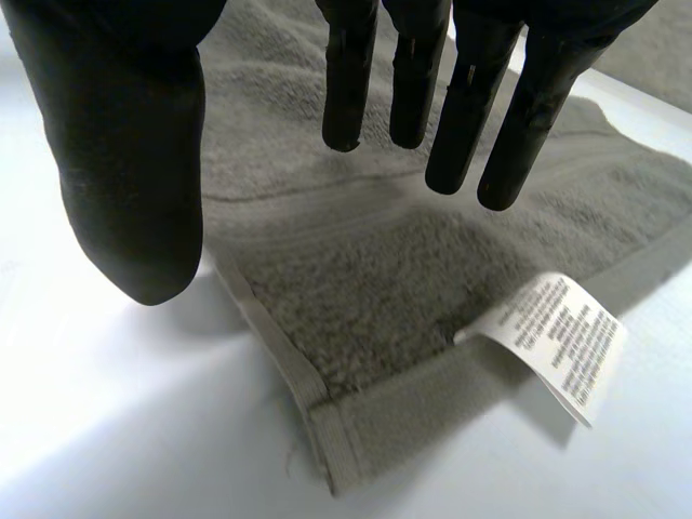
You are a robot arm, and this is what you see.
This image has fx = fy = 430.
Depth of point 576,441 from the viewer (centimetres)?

about 12.9 cm

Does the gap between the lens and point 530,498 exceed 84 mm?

yes

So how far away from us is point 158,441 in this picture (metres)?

about 0.109 m

